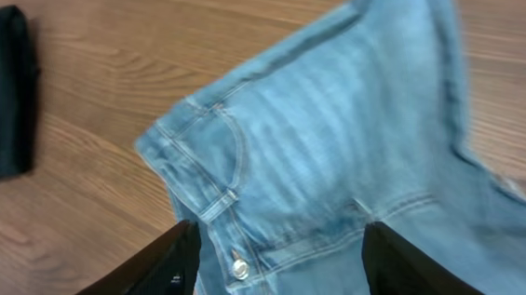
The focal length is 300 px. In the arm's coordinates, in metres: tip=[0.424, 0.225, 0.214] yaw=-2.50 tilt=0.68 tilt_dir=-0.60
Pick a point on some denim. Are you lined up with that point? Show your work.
Denim: at (311, 149)
Going straight down, the gripper lands at: (336, 205)
Gap right in the image ≈ -0.024 m
Gap up in the image ≈ 0.057 m
Image right, in the arm's axes = (cos(yaw), sin(yaw)) = (cos(-2.50), sin(-2.50)) = (-0.801, -0.598)
Image up, in the arm's axes = (-sin(yaw), cos(yaw)) = (0.598, -0.801)
Move = gap right · image right + gap up · image up = -0.024 · (-0.801, -0.598) + 0.057 · (0.598, -0.801) = (0.053, -0.031) m
Target = tip + move = (0.424, 0.225) + (0.053, -0.031) = (0.477, 0.194) m
Distance to move = √(0.053² + (-0.031)²) = 0.061 m
Lined up (within 0.02 m)? 0.061 ≥ 0.02, so no
